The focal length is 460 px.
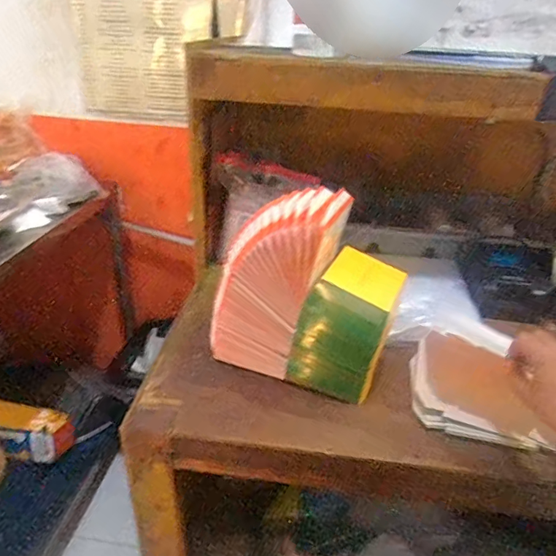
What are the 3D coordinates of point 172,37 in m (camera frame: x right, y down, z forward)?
(-0.247, -0.564, 1.079)

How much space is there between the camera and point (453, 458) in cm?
53.6

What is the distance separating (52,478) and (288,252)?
3.444ft

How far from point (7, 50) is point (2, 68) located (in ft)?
0.16

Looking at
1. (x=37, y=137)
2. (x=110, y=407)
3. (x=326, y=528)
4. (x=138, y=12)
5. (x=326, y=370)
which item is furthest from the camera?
(x=110, y=407)

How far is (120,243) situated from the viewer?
4.196 ft

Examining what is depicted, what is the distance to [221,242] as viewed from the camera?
850 millimetres

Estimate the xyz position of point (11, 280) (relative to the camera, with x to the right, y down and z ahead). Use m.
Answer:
(-0.699, 0.007, 1.208)

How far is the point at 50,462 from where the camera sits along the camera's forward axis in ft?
3.94

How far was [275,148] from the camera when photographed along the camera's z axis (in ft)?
2.56

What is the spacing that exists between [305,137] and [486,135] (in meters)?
0.27

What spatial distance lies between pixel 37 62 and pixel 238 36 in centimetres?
55.7

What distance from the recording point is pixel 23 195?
111.8cm

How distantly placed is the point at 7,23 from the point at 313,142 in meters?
0.89

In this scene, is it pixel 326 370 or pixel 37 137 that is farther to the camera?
pixel 37 137

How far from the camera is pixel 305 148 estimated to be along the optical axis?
0.77 m

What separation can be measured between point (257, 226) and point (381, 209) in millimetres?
340

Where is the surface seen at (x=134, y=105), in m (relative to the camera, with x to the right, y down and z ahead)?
(-0.366, -0.440, 1.174)

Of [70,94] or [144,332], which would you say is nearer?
[70,94]

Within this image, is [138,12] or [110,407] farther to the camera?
[110,407]

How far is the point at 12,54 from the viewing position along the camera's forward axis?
1.15m

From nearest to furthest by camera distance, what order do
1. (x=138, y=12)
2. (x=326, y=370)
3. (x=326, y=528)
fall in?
(x=326, y=370) < (x=326, y=528) < (x=138, y=12)

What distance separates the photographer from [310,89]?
0.67 meters
